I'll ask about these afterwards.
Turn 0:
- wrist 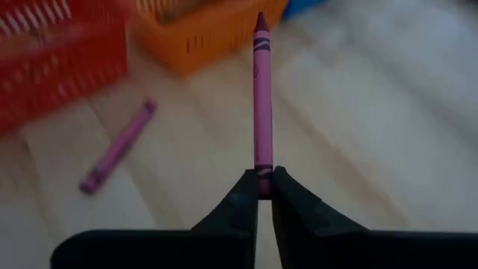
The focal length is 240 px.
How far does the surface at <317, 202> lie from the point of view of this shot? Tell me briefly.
71 millimeters.
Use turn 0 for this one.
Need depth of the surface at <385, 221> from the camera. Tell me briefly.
Roughly 168 millimeters from the viewpoint.
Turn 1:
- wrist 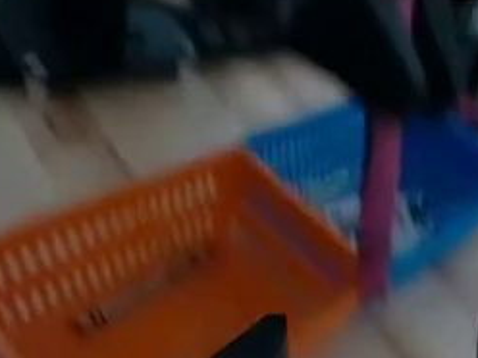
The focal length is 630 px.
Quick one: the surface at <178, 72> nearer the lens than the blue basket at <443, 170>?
no
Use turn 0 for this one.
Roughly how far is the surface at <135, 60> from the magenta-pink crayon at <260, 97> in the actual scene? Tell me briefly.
About 156 millimeters apart.
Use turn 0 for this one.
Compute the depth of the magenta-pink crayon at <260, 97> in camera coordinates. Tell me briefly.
I'd say 106 millimeters.
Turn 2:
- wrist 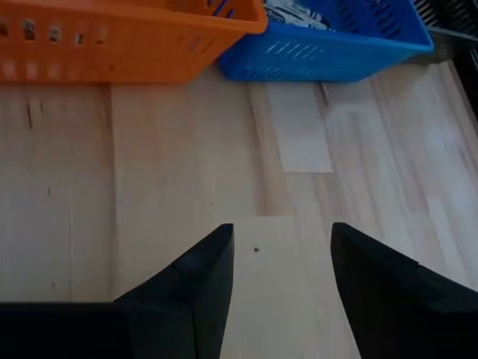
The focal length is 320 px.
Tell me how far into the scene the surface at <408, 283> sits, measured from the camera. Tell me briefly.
Roughly 63 millimeters.
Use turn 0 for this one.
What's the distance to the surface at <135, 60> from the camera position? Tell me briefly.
The camera is 213 millimeters from the surface at <135, 60>.
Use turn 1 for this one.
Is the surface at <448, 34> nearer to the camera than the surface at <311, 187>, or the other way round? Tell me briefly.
The surface at <448, 34> is the nearer one.
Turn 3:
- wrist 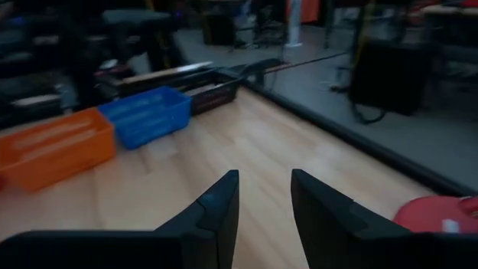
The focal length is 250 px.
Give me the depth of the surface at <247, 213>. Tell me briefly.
Close to 312 millimeters.
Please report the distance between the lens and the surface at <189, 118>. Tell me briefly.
Roughly 495 millimeters.
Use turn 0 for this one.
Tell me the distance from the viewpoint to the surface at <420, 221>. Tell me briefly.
That's 171 millimeters.
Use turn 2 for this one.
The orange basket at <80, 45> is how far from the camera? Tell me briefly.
About 119 millimeters from the camera.
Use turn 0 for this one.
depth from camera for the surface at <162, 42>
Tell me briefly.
About 188 millimeters from the camera.
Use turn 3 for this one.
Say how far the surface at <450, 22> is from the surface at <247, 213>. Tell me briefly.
About 2628 millimeters, straight-line.
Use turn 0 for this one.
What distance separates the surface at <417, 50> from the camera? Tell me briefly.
The surface at <417, 50> sits about 278 millimeters away.
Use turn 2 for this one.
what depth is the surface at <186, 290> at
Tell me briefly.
Estimated at 63 millimeters.
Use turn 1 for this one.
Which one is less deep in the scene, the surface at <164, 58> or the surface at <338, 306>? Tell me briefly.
It's the surface at <338, 306>.
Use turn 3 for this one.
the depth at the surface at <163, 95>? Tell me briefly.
Its depth is about 542 millimeters.
